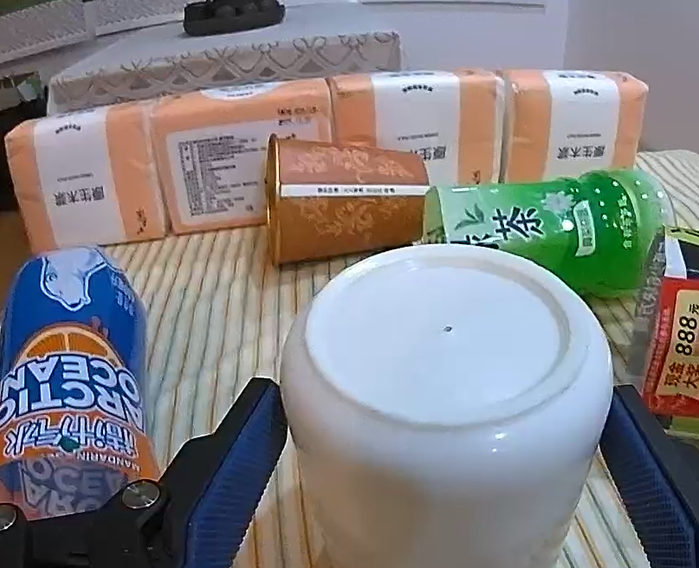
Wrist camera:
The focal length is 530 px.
Can you tell if the spot at pixel <169, 384> is closer to the camera than the spot at pixel <355, 57>?
[1] Yes [2] No

1

Which is the closer of the two, the spot at pixel <683, 312> or the spot at pixel <487, 3>?
[1] the spot at pixel <487, 3> [2] the spot at pixel <683, 312>

2

Checking: how far is the spot at pixel <519, 41> from my camera right now?
[1] 73.9 centimetres [2] 162.1 centimetres [3] 355.9 centimetres

2

I'm trying to figure out if the spot at pixel <165, 266> or the spot at pixel <18, 347> is closer to the camera. Which?
[1] the spot at pixel <165, 266> [2] the spot at pixel <18, 347>

2

Estimate, in the real 3D scene, the distance from the spot at pixel <169, 384> to the spot at pixel <18, 347>.
[1] 27.3 centimetres [2] 8.3 centimetres [3] 12.4 centimetres [4] 18.4 centimetres

2

